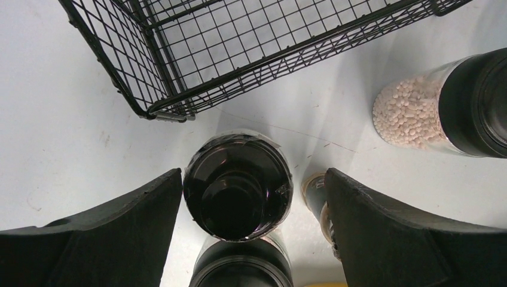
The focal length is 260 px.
To stop the black cap seen at <472, 104> from being pushed sideways into the jar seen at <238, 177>, which side of the black cap seen at <472, 104> should a stopper go on, left or right, as the camera sees it?

Left.

To approach the black cap seen at <472, 104>, should a gripper at the image's centre head left or right in the picture?

Right.

A graduated filter darkens the photo progressively toward its bottom edge. Which of the jar or the black cap seen at <472, 104> gets darkened more?

The jar.

If the image is covered over from the bottom upward, is the black cap seen at <472, 104> hidden before the jar?

No.

